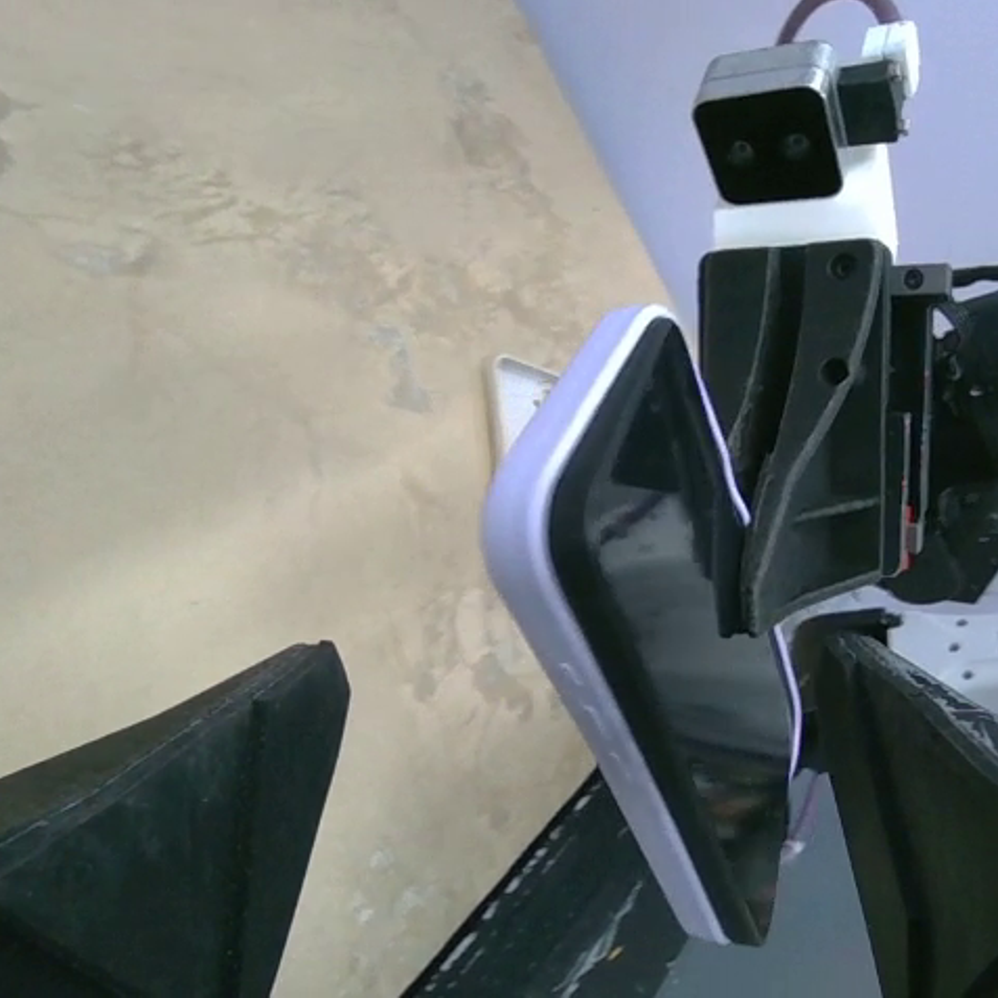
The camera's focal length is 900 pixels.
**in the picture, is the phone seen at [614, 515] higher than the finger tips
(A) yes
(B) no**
(A) yes

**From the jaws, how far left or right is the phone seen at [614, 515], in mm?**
5 millimeters right

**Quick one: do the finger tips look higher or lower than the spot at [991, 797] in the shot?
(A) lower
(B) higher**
(B) higher

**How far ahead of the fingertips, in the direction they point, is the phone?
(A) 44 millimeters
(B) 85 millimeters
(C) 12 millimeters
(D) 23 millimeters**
(D) 23 millimeters

